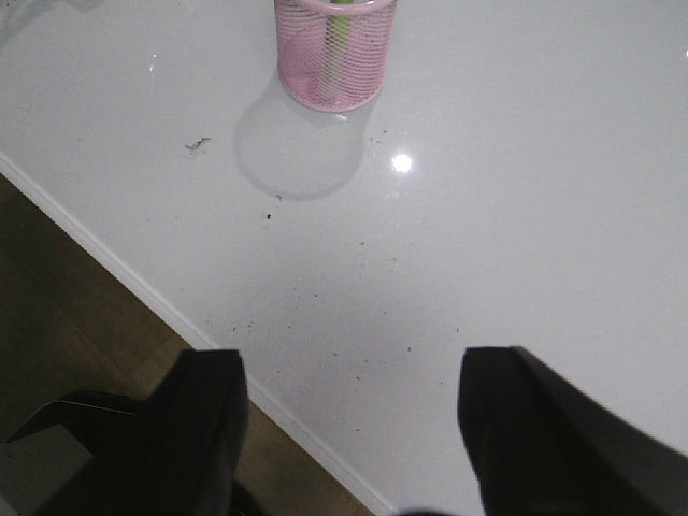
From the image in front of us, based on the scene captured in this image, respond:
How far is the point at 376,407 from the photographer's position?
313 millimetres

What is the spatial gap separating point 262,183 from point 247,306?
0.290 ft

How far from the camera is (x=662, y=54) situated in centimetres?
43.6

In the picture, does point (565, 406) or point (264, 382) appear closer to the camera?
point (565, 406)

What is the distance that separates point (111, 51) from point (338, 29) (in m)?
0.193

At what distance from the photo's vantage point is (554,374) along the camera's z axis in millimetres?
96

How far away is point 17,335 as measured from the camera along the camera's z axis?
1.008m

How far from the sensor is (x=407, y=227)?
0.360 metres

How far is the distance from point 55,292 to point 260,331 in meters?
0.879

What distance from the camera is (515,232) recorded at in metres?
0.364

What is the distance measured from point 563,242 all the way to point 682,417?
0.126 metres

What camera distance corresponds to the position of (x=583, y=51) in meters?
0.432

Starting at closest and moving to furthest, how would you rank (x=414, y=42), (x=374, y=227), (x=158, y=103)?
(x=374, y=227) → (x=158, y=103) → (x=414, y=42)

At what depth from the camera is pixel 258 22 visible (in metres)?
0.421

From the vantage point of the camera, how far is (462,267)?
0.352 metres

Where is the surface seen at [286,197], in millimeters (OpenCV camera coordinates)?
(-37, -33, 363)

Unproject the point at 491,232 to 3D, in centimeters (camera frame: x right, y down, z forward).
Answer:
(10.4, -0.9, 36.3)

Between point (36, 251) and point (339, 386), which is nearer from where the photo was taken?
point (339, 386)

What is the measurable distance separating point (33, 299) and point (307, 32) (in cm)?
94.5

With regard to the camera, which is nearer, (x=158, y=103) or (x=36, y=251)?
(x=158, y=103)

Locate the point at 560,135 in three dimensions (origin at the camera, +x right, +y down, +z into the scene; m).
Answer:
(0.164, -0.082, 0.398)

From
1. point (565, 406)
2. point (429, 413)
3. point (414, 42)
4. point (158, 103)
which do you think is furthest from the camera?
point (414, 42)

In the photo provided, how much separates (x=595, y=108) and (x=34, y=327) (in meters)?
1.018
